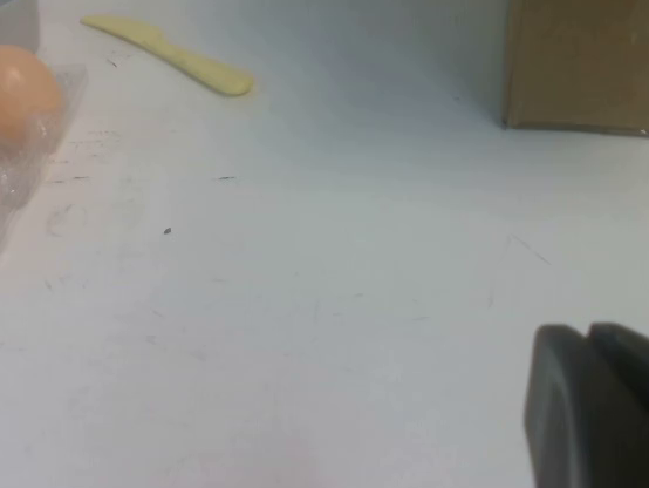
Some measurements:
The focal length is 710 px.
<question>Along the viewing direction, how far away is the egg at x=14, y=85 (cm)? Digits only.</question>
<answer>37.3</answer>
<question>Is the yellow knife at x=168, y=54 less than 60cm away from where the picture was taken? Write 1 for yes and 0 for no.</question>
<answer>1</answer>
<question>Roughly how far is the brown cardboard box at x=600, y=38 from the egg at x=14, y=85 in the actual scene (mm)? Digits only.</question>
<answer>296</answer>
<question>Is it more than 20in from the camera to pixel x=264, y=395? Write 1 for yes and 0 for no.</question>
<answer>0</answer>
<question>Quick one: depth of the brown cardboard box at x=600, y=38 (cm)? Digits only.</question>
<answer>33.9</answer>
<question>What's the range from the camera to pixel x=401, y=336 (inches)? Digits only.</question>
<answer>11.0</answer>
